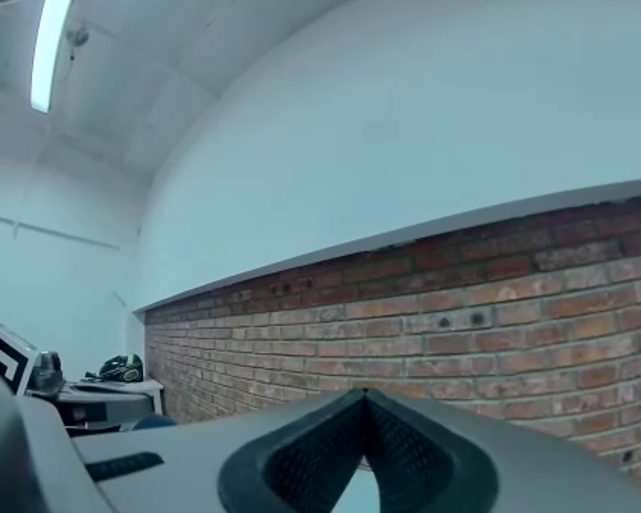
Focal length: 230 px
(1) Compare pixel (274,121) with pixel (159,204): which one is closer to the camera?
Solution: pixel (274,121)
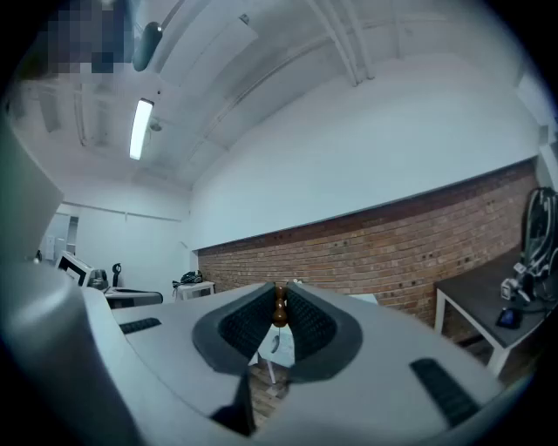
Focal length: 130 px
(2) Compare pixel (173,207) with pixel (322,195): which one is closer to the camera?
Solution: pixel (322,195)
